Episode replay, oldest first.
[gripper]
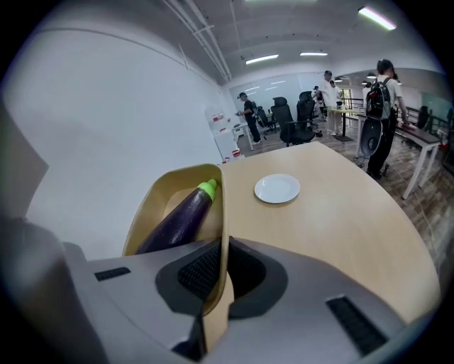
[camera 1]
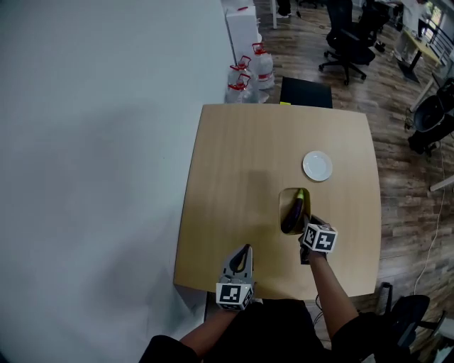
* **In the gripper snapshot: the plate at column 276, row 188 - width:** 15.2 centimeters
